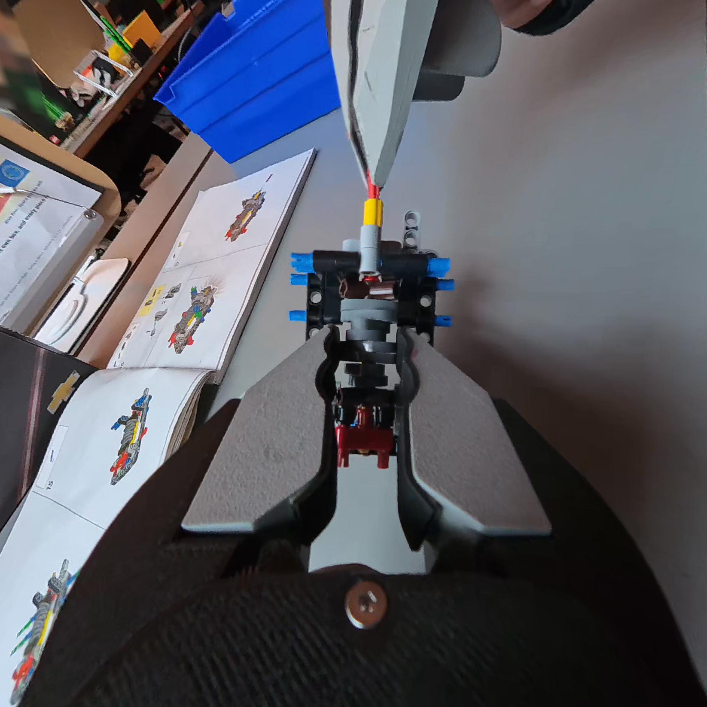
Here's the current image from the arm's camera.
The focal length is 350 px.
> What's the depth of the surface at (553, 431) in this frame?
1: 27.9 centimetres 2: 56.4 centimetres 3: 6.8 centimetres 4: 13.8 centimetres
4
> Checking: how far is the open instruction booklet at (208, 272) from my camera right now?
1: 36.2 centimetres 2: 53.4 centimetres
1
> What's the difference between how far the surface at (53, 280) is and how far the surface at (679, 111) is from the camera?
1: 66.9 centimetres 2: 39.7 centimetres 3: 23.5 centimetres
3
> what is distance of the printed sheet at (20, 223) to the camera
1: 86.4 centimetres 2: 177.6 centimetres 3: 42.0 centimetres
3
